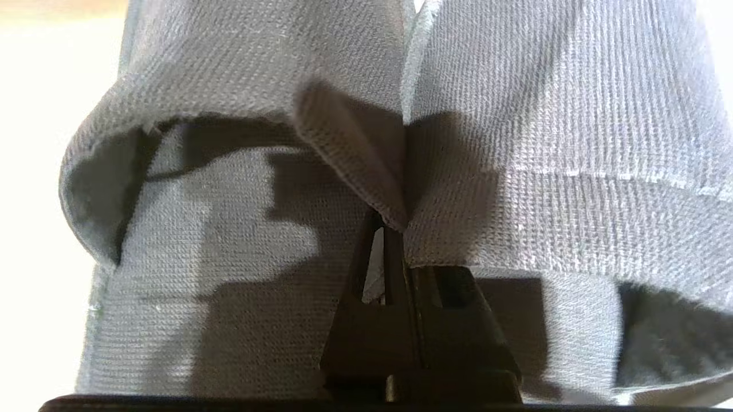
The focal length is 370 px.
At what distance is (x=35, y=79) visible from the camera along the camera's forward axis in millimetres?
474

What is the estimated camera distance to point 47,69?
467 millimetres

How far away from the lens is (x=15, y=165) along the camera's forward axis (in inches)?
20.56

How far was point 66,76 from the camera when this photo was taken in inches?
18.39

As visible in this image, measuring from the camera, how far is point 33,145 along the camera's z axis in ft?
1.664

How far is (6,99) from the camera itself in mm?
488

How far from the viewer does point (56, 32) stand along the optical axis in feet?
1.475

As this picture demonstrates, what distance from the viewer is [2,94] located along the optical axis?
1.596 feet

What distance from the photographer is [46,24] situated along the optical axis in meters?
0.447
